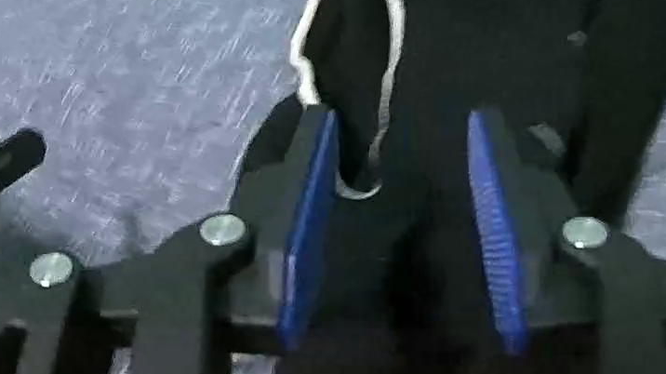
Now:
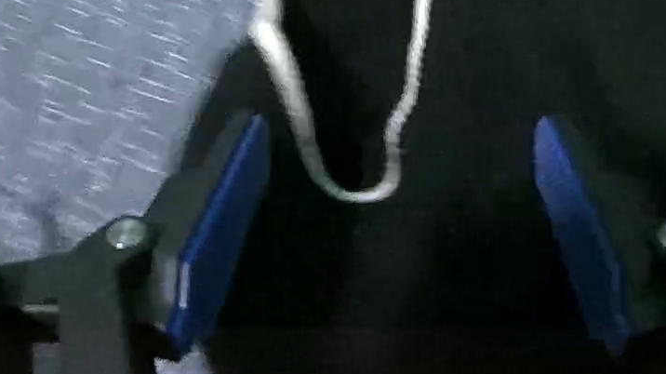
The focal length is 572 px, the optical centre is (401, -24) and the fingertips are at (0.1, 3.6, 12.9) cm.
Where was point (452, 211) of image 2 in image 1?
[416, 219]
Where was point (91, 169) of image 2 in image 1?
[169, 187]
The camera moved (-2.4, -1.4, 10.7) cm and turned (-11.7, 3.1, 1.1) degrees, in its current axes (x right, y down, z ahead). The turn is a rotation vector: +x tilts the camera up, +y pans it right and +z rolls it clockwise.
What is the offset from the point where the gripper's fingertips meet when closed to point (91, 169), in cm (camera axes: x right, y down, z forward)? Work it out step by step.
In image 1: (169, 187)
Lens distortion: large, but it has little effect on this depth
Without the rotation = (169, 187) rotated by (11.7, -3.1, -1.1) degrees = (148, 70)
Shift in y = 70 - 169 = -99 px
Pixels from centre = 70 - (-24) = 94 px
Depth = (focal length * move down - pixels from centre * move ahead) / shift = (572 * (-1.4) - 94 * 10.7) / (-99) = (-800.8 - 1005.8) / (-99) = -1806.6 / (-99) = 18.2 cm
Right of the camera ≈ -11.5 cm
Down from the camera ≈ 7.2 cm
From the fingertips = (right, down, depth) - fingertips = (-11.5, 7.2, 18.2) - (0.1, 3.6, 12.9) = (-11.6, 3.6, 5.3) cm
Between the fingers? no
